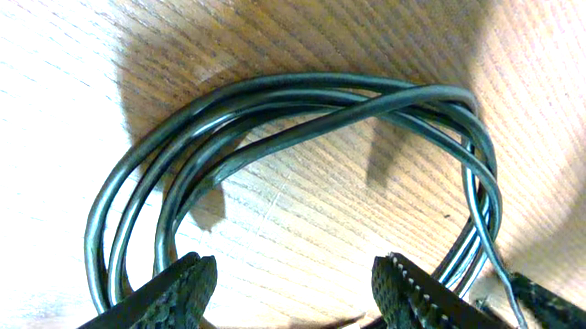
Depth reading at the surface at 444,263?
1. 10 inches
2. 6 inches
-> 2.
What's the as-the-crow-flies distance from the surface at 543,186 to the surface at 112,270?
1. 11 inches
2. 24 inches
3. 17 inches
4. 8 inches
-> 4.
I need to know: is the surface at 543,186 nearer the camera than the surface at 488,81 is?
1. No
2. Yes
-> 1.
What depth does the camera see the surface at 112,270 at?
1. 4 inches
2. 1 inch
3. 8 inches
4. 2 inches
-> 1.
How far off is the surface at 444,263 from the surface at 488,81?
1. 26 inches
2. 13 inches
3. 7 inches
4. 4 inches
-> 4.
